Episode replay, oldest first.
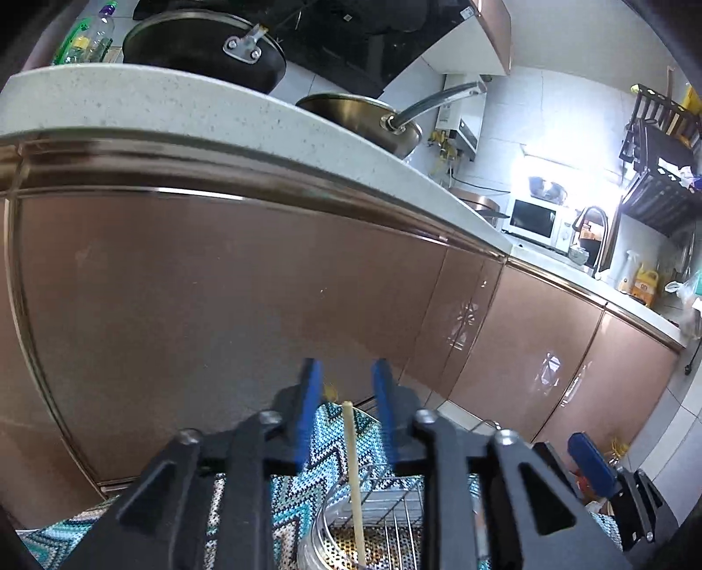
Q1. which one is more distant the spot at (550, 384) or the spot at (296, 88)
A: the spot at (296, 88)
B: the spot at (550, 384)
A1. B

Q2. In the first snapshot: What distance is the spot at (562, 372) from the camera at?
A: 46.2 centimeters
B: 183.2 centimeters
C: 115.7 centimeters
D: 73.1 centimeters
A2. D

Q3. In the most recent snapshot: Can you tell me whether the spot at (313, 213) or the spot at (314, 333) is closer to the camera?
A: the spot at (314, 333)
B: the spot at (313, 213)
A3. B

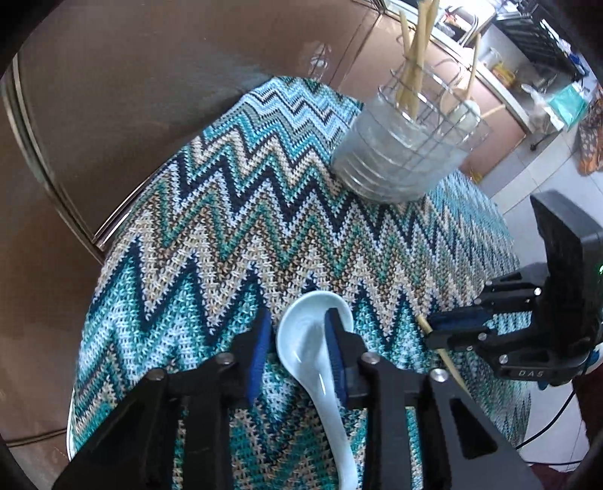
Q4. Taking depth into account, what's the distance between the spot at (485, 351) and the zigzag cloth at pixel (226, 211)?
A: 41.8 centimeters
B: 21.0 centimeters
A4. B

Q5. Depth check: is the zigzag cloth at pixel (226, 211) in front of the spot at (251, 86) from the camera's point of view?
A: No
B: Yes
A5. B

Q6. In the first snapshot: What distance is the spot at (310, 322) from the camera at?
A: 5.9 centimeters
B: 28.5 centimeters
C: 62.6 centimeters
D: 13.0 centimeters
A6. B

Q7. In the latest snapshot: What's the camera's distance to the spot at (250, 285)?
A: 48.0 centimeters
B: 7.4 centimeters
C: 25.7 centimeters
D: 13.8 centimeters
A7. D

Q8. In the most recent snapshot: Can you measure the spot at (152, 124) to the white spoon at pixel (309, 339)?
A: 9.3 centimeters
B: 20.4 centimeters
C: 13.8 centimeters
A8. B

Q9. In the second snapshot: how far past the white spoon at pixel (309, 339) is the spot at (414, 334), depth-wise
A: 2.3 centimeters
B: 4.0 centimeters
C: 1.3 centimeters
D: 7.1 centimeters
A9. B

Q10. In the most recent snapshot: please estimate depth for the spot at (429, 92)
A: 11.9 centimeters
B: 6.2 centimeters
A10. A

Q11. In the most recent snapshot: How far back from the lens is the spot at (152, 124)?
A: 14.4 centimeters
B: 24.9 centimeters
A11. A

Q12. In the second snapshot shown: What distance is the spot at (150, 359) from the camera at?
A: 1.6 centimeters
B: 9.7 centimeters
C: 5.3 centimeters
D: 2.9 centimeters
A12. B

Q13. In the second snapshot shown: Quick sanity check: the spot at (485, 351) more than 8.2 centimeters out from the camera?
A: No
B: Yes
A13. B

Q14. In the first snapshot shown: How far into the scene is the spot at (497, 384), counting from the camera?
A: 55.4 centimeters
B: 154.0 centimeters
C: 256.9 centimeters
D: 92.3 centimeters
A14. D

